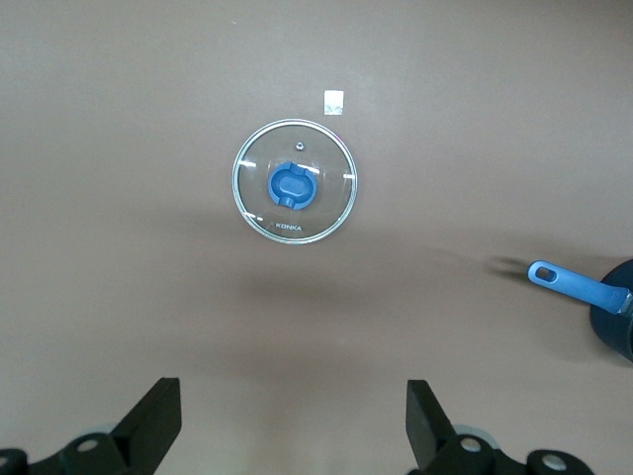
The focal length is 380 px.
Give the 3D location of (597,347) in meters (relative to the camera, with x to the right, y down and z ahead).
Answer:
(0.436, 0.166, 0.595)

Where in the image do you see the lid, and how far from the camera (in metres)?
(295,181), 0.513 metres

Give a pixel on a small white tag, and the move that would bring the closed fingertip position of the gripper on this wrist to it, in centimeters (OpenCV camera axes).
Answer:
(335, 100), offset (3.2, -24.9, 34.1)

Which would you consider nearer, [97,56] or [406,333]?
[97,56]

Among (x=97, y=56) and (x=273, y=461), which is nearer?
(x=97, y=56)

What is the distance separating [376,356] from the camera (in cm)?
59.3

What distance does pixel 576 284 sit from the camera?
1.551 feet

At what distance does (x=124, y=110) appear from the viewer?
0.504 m

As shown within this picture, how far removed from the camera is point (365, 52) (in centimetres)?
49.2

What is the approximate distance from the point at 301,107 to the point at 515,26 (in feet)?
0.965

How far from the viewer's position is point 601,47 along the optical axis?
1.624 feet

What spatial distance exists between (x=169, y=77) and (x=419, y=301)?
466mm

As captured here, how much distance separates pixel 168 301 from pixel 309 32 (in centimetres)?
42.1

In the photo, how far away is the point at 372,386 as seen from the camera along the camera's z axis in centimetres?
60.5

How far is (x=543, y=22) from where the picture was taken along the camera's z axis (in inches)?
19.18

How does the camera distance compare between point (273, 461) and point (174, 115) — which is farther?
point (273, 461)

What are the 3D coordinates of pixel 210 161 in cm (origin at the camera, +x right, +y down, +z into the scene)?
(-14.9, -10.9, 52.2)

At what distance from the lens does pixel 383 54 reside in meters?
0.493

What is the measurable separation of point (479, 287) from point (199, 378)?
1.482 feet
